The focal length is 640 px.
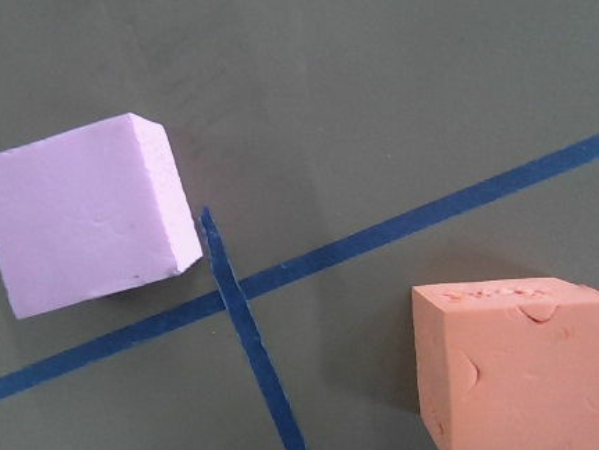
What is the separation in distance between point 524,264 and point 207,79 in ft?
0.514

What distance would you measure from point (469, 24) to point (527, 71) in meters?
0.031

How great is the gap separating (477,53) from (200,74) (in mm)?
117

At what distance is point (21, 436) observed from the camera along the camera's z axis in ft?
0.927

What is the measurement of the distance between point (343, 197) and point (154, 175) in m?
0.088

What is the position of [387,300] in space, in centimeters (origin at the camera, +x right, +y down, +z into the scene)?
(3.8, 3.3, 28.1)

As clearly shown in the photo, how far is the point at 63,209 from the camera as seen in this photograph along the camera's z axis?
0.715 feet

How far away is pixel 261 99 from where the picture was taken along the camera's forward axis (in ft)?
0.901

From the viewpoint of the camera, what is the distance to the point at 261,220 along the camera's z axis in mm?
278

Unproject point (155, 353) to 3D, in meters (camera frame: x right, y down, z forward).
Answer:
(-0.064, 0.057, 0.281)

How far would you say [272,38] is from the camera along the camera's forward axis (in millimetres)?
273

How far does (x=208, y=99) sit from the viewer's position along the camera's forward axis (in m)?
0.274

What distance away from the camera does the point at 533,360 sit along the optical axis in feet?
0.726

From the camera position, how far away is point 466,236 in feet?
0.919

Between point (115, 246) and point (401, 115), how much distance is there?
0.132m

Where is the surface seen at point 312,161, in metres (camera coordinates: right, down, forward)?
(0.006, -0.027, 0.277)

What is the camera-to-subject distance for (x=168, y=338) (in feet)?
0.922
